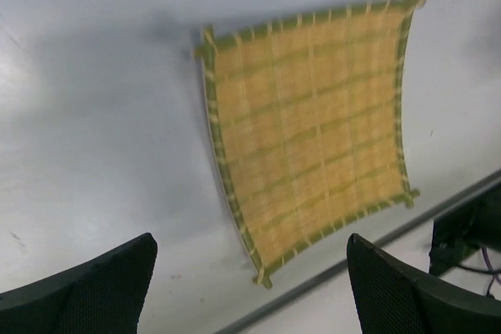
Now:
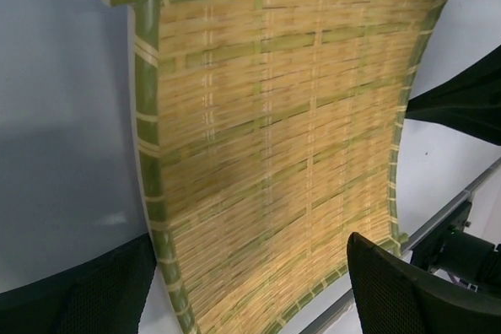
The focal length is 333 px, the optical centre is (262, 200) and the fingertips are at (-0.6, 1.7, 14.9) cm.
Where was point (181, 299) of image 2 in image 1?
[235, 205]
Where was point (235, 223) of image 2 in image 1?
[267, 166]
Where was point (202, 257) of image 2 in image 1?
[248, 184]
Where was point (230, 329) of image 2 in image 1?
[269, 235]
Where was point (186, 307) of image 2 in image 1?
[238, 211]
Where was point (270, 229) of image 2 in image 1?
[293, 172]
